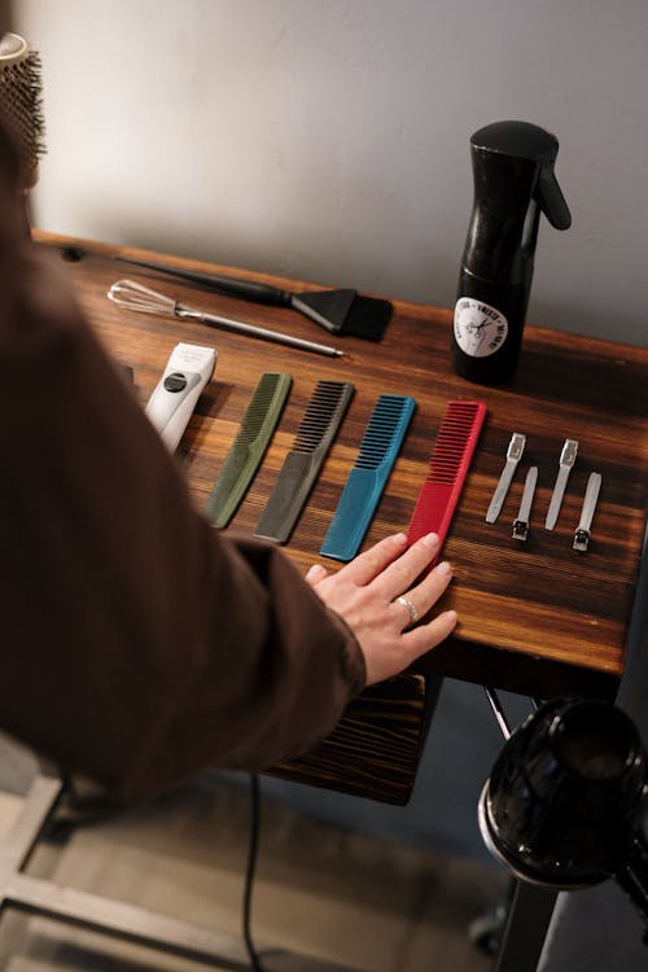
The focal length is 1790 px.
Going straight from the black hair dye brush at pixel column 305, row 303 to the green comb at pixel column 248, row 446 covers 0.19m.
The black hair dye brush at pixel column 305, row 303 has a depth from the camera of 1.51m.
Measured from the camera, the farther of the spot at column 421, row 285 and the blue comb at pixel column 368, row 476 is the spot at column 421, row 285.
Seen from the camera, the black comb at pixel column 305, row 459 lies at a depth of 1.37m.
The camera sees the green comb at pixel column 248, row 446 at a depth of 1.38m.
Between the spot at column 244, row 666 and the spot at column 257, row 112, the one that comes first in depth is the spot at column 244, row 666.
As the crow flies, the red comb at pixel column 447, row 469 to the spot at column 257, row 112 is 0.38m.
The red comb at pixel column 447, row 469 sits 1.36m from the camera.
